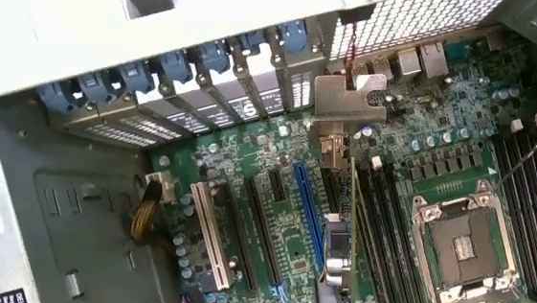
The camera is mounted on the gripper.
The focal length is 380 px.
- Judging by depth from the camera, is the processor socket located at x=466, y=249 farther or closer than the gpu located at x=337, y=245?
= farther
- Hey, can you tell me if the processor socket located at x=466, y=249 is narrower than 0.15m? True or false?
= true
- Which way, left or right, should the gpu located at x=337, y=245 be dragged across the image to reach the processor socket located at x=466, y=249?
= right
